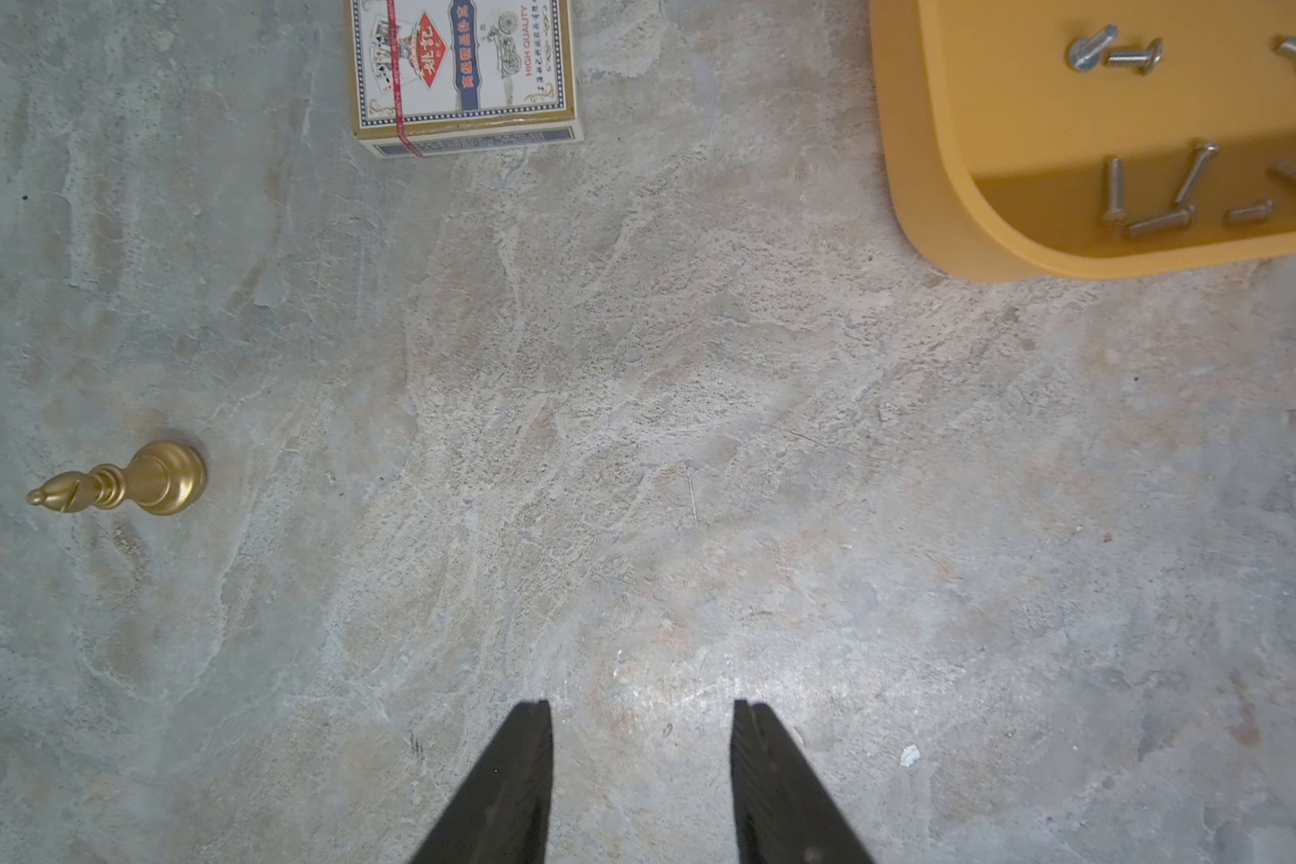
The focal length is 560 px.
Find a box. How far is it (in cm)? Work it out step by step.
Position in the image: (480, 54)
Edges: (351, 68), (571, 48)
Apparent size = √((571 − 351)² + (68 − 48)²) = 221 px
Real size ≈ 8.4 cm
Depth = focal length × real size ÷ apparent size = 560 × 8.4 ÷ 221 = 21.3 cm
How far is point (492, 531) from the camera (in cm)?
23.4
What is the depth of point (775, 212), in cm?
22.7
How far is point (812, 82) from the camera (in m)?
0.226
